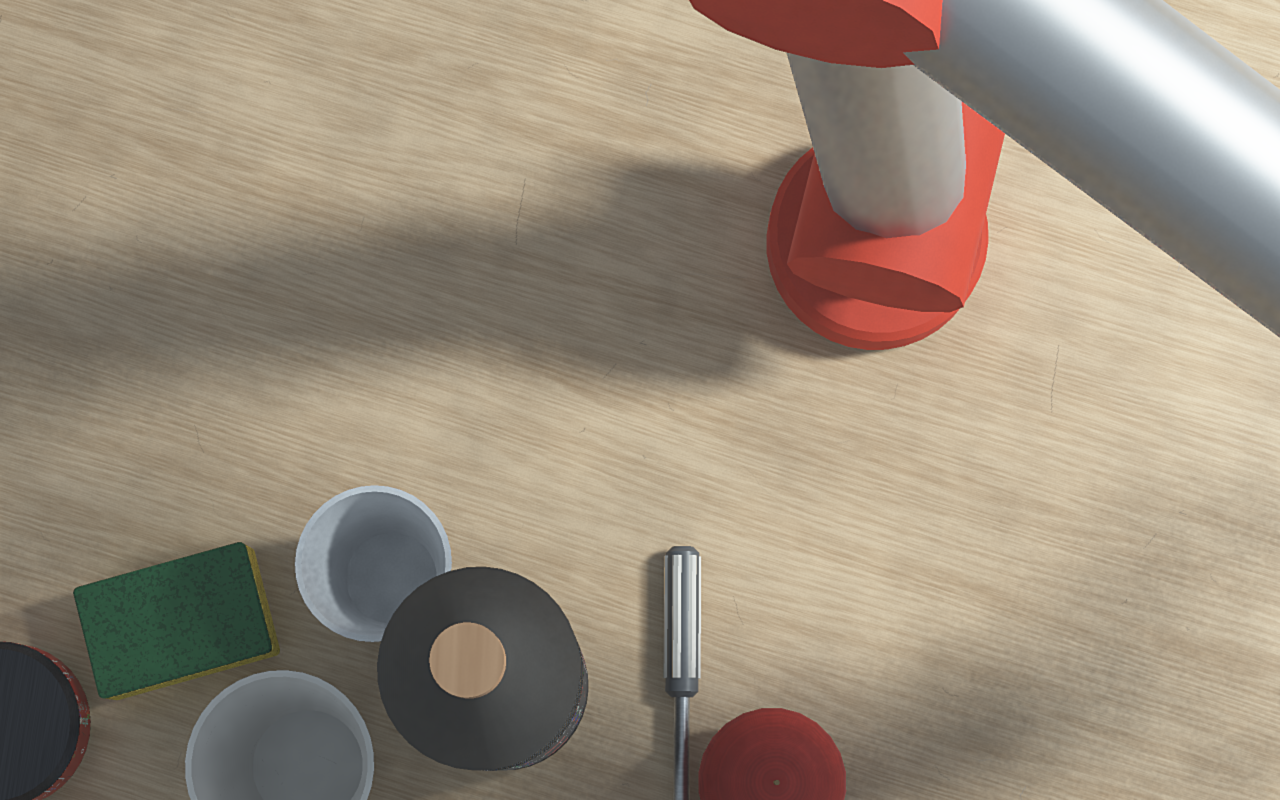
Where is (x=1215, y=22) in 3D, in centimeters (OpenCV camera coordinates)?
(31.5, -20.6, 136.6)

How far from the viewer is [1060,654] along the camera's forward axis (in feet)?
4.313

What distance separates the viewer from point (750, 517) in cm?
132.5

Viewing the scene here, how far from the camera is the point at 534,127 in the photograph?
135.5 cm

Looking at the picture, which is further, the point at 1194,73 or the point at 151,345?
the point at 151,345

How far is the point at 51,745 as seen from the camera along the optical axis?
4.169 feet

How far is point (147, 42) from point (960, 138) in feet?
1.599

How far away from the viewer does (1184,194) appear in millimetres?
840

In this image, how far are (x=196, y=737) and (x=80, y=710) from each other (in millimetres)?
112

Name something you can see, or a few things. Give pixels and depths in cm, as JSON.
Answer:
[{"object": "sponge", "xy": [176, 621], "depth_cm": 127.8}, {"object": "bottle", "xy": [482, 671], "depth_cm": 100.3}]

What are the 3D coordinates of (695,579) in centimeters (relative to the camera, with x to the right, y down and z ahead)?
(2.9, 9.4, 130.3)

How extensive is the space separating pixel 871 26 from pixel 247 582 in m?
0.575

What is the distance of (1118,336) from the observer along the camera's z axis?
4.396ft

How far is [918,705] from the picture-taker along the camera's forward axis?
4.299 ft

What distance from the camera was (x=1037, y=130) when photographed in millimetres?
844

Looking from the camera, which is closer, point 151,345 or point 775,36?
point 775,36

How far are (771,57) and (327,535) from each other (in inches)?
14.11

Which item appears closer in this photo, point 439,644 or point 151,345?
point 439,644
